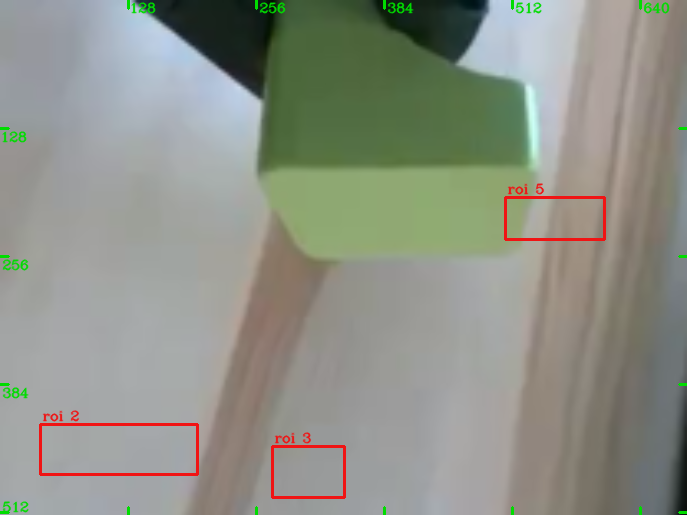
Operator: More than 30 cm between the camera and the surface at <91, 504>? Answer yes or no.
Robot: no
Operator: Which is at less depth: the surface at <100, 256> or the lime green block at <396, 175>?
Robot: the lime green block at <396, 175>
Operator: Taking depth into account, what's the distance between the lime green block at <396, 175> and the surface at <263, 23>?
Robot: 2.2 cm
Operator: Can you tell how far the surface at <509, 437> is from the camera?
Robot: 15.0 cm
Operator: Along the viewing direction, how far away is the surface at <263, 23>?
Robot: 7.9 cm
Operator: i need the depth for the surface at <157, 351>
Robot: 14.3 cm
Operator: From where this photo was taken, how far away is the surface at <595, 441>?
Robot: 15.2 cm
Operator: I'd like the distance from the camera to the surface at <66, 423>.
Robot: 14.0 cm
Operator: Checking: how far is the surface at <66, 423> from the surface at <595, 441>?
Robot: 10.3 cm
